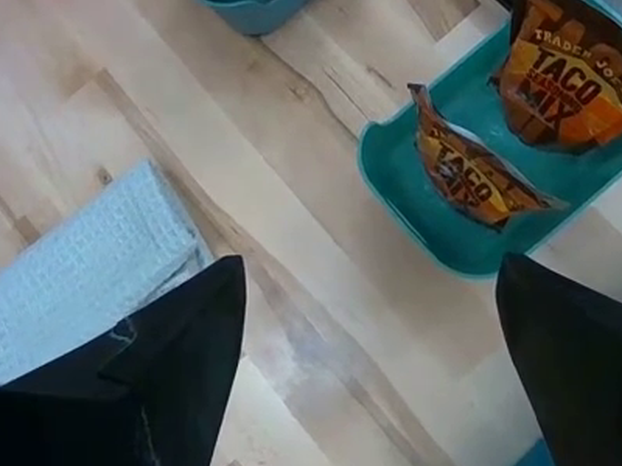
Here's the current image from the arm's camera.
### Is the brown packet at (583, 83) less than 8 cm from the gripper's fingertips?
No.

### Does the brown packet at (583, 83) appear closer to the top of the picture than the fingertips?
Yes.

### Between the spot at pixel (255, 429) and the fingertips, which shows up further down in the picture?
The spot at pixel (255, 429).

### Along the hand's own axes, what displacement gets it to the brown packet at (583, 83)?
Right by 10.4 cm, up by 2.3 cm, forward by 14.0 cm.

